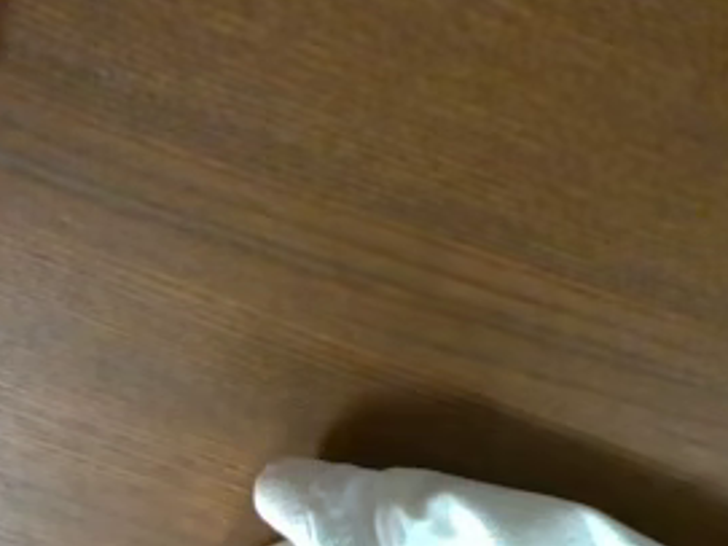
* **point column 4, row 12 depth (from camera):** 26 centimetres
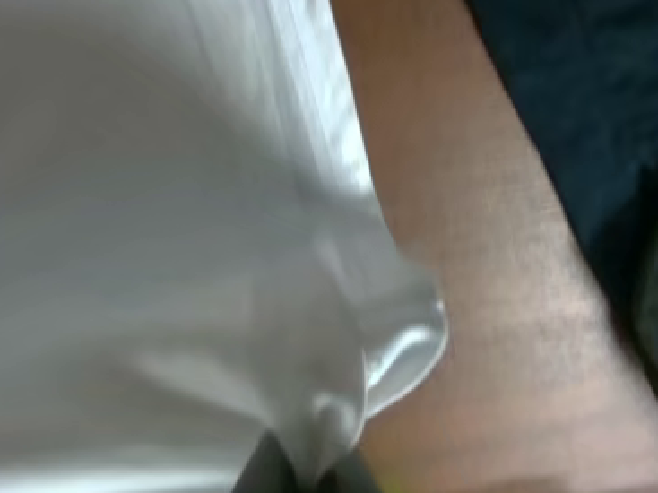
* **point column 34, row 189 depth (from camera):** 22 centimetres
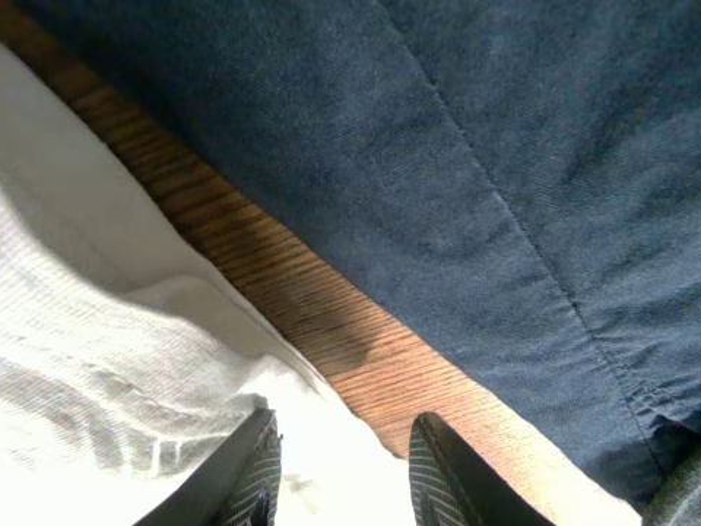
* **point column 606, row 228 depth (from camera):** 7 centimetres
